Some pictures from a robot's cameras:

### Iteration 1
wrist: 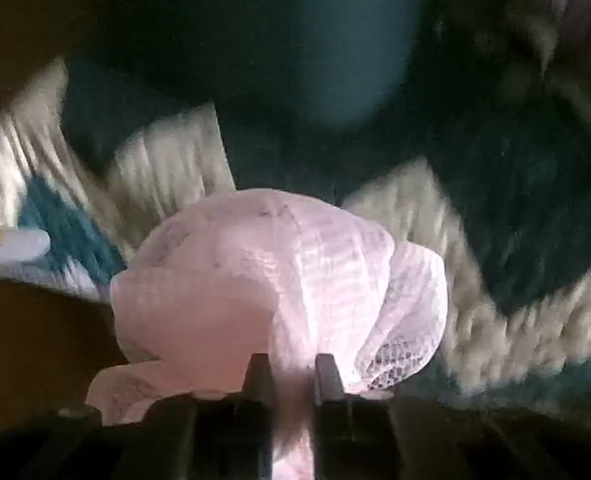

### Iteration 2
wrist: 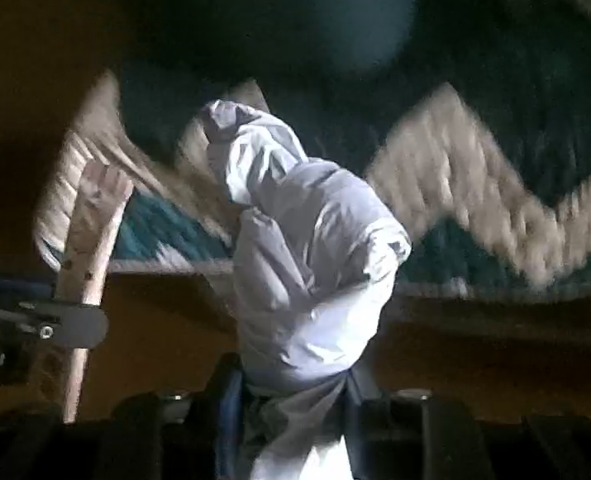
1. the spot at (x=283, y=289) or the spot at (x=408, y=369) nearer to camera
the spot at (x=283, y=289)
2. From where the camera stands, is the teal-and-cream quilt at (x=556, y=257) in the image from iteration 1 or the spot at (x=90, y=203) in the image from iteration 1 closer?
the teal-and-cream quilt at (x=556, y=257) in the image from iteration 1
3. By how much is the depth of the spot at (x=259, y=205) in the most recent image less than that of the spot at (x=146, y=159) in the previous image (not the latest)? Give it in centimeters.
25.6 centimeters
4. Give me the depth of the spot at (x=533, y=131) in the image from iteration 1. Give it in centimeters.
about 39.9 centimeters
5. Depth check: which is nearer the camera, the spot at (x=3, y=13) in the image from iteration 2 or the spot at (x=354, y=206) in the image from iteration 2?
the spot at (x=354, y=206) in the image from iteration 2
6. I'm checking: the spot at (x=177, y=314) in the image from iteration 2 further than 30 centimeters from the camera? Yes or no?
yes
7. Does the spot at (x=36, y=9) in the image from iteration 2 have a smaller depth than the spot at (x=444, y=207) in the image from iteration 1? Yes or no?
no
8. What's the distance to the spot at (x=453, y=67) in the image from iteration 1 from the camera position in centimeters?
about 44.4 centimeters
